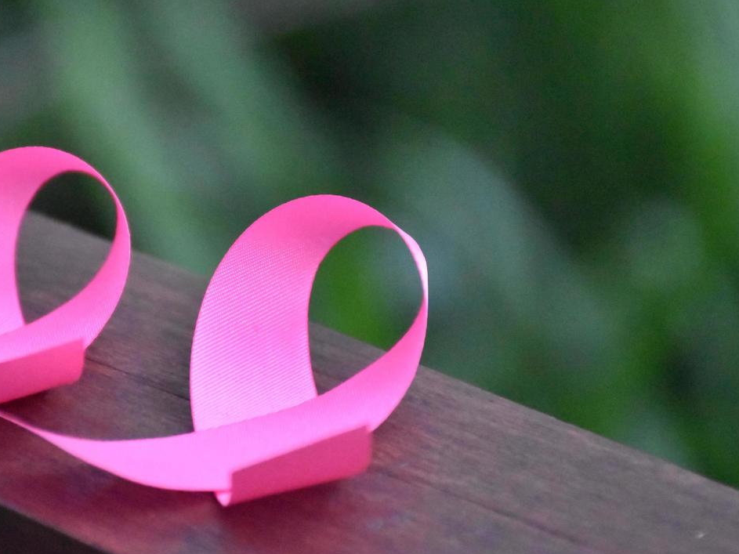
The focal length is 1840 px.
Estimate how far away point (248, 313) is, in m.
0.244
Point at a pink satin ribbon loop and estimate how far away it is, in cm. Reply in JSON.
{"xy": [268, 372], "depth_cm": 24.1}
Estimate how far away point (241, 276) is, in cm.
24.2
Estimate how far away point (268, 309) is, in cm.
24.4
